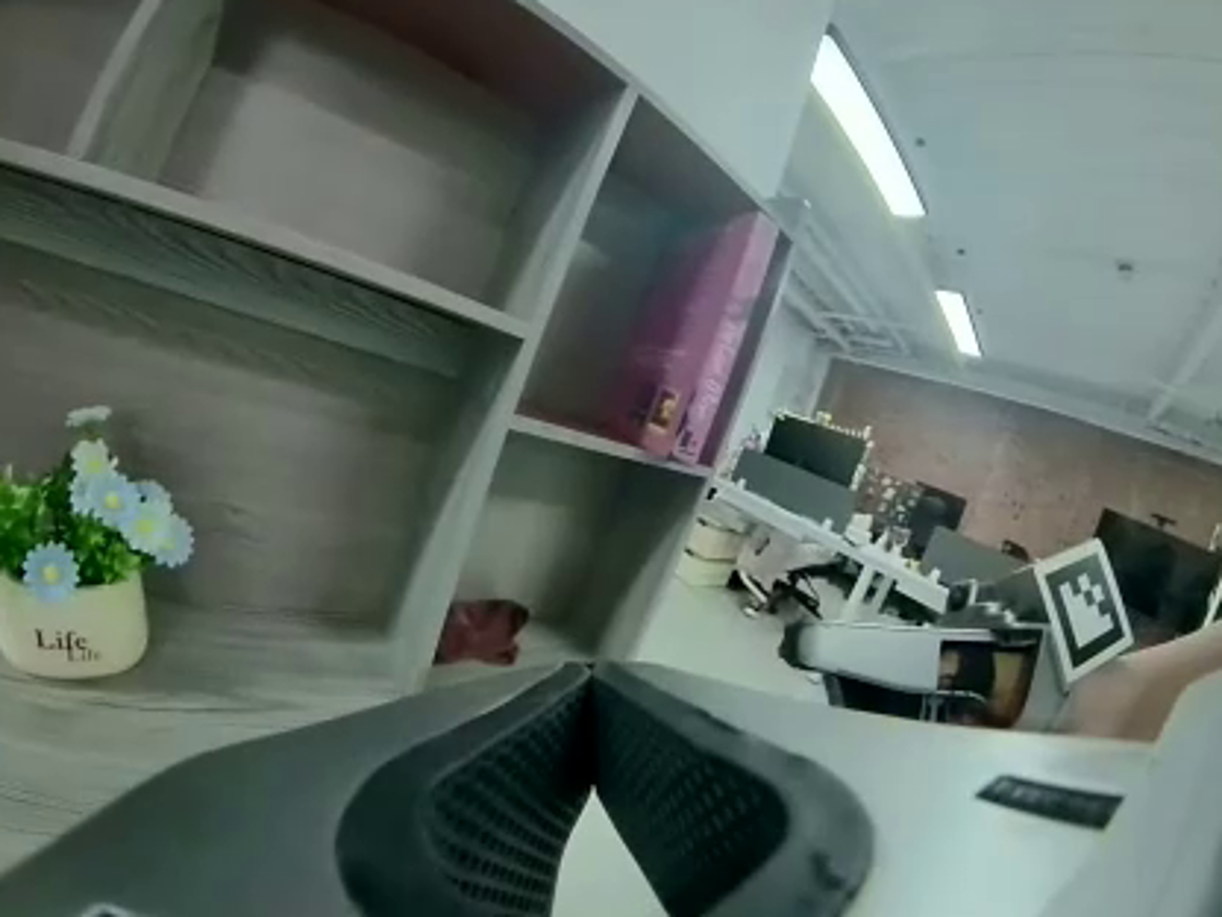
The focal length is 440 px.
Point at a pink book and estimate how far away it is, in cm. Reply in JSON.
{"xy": [694, 318], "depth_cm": 42.1}
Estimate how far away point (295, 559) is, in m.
0.378
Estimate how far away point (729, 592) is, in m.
3.296
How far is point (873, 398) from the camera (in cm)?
527.7
